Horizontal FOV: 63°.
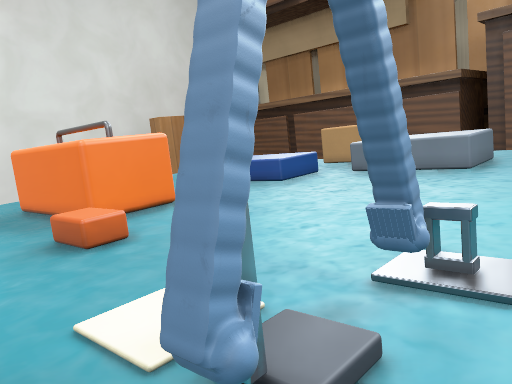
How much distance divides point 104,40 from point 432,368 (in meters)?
3.486

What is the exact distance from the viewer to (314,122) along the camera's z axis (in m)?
3.305

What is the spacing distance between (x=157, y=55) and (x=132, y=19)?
1.106ft

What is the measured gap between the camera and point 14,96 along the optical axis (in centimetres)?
277.6

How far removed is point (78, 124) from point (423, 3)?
8.970ft

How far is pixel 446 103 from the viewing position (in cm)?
261.5

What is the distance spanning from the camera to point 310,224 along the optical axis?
660mm

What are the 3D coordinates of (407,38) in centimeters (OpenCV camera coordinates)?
(118.3, -119.9, 325.1)

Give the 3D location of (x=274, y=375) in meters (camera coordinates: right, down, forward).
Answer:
(0.010, 0.102, 0.232)

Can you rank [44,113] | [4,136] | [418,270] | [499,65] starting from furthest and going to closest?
[44,113] > [4,136] > [499,65] > [418,270]

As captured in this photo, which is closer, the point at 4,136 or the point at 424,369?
the point at 424,369

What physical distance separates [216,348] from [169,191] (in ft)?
2.924

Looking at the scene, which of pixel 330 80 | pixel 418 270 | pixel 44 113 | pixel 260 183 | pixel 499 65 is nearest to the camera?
pixel 418 270

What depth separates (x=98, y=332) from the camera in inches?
13.38

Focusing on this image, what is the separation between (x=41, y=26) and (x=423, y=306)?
3275mm

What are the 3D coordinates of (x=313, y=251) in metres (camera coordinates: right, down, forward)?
(0.071, 0.074, 0.515)

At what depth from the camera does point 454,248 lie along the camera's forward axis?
1.532ft

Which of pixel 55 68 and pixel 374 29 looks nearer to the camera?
pixel 374 29

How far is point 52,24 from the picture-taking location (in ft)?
9.665

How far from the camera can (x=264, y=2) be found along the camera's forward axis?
20.1 cm

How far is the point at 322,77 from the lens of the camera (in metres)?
3.825

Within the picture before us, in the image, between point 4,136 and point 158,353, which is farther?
point 4,136

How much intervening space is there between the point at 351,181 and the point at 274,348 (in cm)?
87.2
